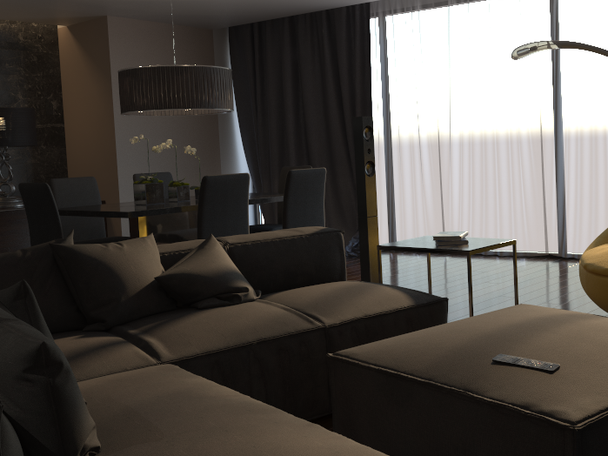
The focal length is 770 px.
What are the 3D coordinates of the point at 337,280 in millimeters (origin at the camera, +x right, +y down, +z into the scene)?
(177, 278, 4089)

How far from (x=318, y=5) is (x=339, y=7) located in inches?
17.6

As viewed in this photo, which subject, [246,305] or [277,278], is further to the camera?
[277,278]

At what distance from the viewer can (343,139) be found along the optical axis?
8.07m

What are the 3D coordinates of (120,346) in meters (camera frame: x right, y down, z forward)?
(-0.64, 0.42, 2.85)

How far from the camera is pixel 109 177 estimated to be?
801 centimetres

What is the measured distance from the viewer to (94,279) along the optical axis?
3173mm

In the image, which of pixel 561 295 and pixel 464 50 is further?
pixel 464 50

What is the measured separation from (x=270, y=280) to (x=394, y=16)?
4588 mm

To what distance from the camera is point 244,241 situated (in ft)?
12.6

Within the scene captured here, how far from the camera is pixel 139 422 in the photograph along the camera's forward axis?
1992 mm

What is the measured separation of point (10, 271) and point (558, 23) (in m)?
5.12

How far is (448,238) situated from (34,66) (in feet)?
19.2

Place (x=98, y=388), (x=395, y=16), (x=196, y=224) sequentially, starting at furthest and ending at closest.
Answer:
(x=395, y=16) > (x=196, y=224) > (x=98, y=388)

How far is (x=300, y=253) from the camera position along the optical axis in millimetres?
3943

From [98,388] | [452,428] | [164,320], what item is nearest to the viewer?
[452,428]

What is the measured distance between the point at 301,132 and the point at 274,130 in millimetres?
310

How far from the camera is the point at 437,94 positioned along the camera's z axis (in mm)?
7412

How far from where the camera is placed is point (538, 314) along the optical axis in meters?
2.79

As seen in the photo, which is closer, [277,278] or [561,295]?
[277,278]

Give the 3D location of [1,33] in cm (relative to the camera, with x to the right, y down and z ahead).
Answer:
(-298, -195, 806)

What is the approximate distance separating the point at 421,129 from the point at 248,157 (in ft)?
7.67

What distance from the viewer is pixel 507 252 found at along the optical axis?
7.11 metres
